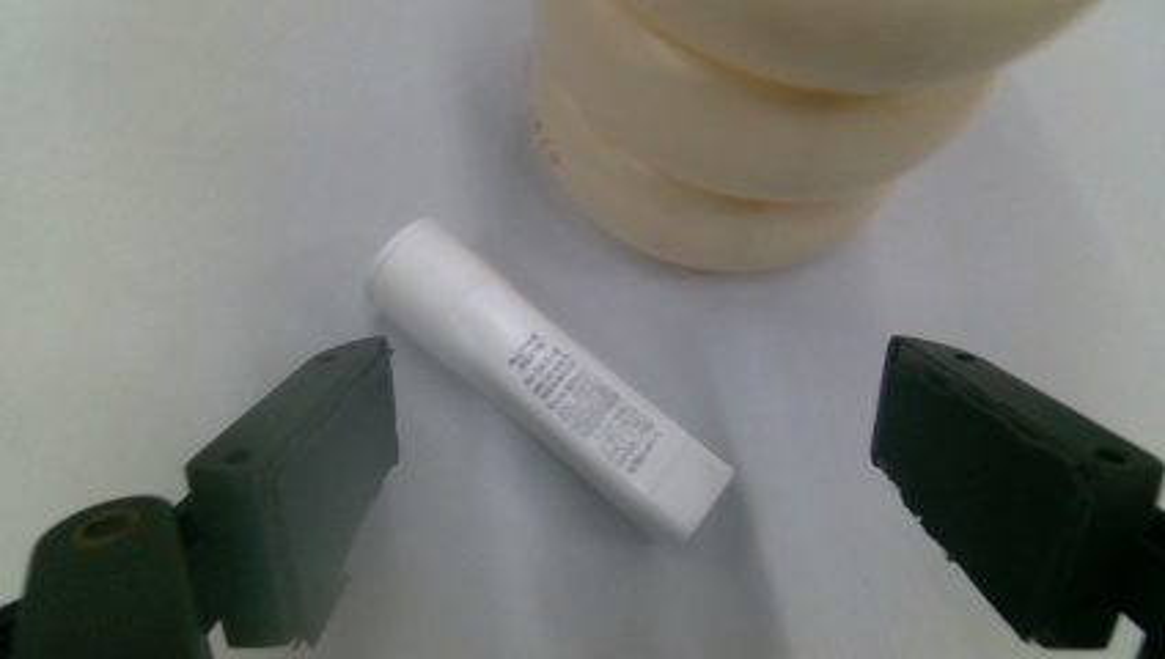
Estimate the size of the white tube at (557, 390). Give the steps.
Real size ≈ 8.7 cm
Opposite edges: (385, 246), (705, 514)
Size in the image = √((705 - 385)² + (514 - 246)²) = 417 px
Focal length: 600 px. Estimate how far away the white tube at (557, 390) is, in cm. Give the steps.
Distance = focal length · real size / size in the image = 600 · 8.7 / 417 = 12.5 cm
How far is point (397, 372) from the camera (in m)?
0.142
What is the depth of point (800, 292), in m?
0.162
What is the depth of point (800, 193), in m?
0.118
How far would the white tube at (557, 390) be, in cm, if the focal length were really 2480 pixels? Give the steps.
Distance = focal length · real size / size in the image = 2480 · 8.7 / 417 = 51.7 cm
